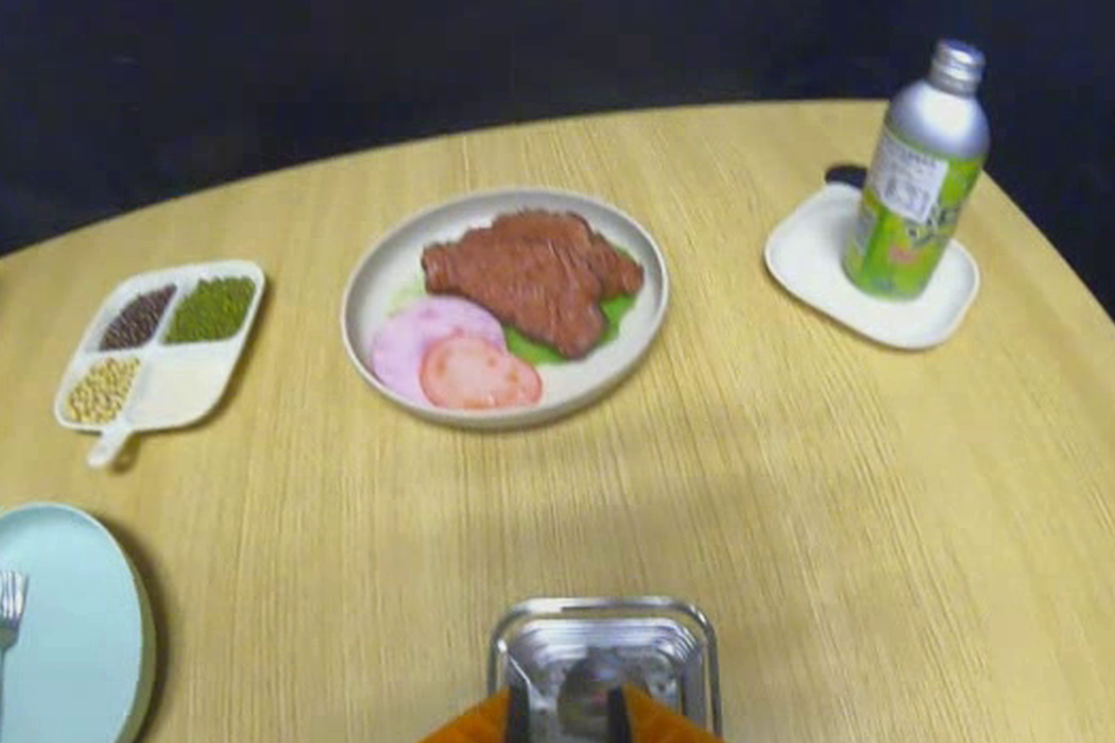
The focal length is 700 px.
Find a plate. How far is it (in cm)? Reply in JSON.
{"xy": [384, 288], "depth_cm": 45.2}
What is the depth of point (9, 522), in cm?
34.3
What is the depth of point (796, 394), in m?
0.38
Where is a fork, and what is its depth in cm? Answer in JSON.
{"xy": [13, 580], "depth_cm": 33.8}
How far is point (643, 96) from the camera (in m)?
0.62
